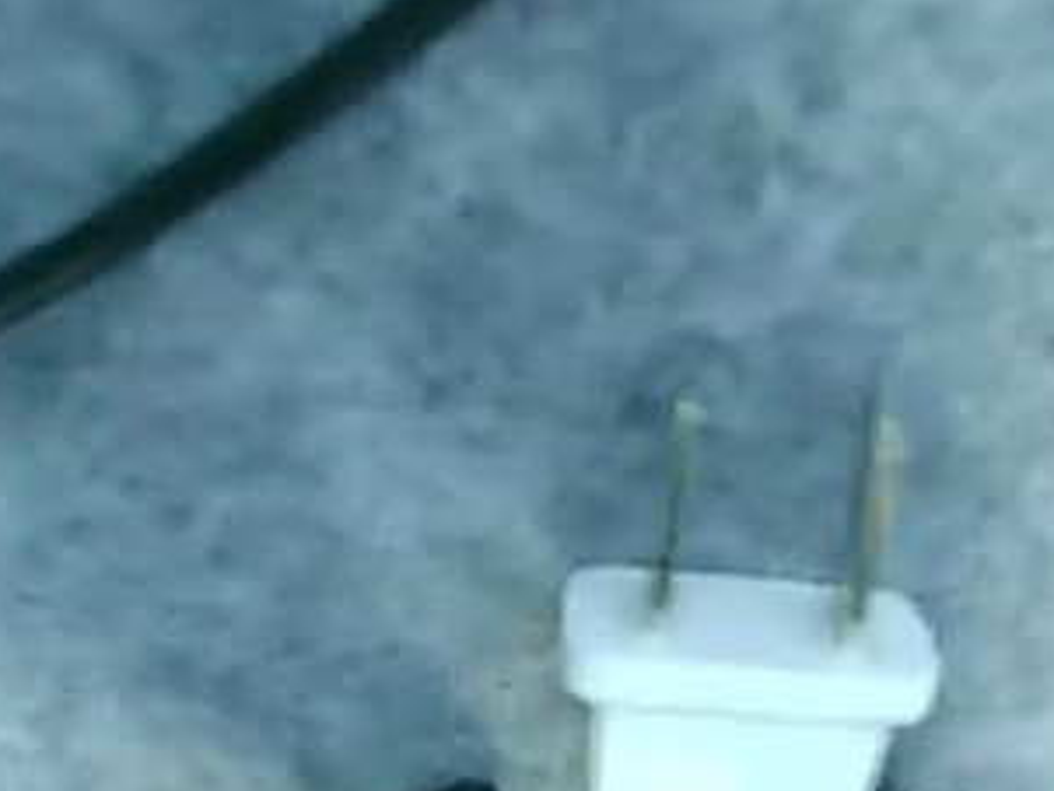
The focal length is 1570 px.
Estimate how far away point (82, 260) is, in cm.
9.8
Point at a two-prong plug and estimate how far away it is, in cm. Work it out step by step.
Position in the image: (733, 729)
Endpoints: (591, 780), (889, 741)
Span in the image = √((889 - 591)² + (780 - 741)²) = 301 px
True span ≈ 2.0 cm
Distance from the camera = focal length · true span / span in the image = 1570 · 2.0 / 301 = 10.4 cm
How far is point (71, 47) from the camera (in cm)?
9.3
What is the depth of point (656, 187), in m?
0.096
